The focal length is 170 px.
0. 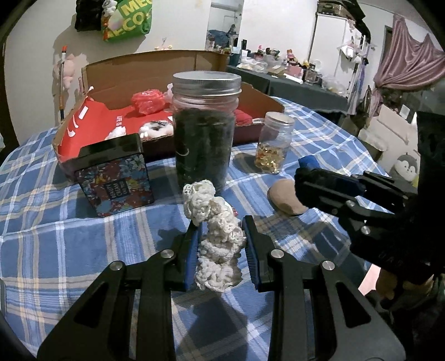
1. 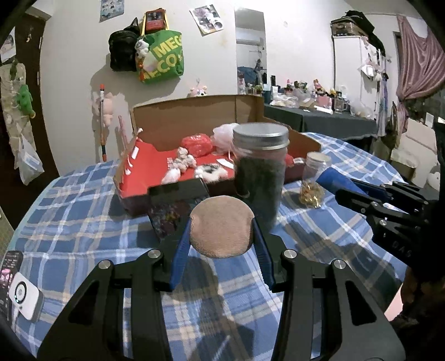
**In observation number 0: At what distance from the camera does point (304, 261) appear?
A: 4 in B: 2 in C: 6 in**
C

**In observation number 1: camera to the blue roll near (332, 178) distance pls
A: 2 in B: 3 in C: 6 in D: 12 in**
C

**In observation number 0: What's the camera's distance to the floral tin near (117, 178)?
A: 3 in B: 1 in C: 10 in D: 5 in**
D

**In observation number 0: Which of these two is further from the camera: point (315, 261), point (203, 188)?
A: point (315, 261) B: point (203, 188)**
A

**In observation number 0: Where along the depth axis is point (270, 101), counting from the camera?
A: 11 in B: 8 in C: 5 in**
A

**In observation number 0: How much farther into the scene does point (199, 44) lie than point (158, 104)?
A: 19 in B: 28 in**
B

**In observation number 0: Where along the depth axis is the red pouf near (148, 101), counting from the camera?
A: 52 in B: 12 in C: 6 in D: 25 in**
B

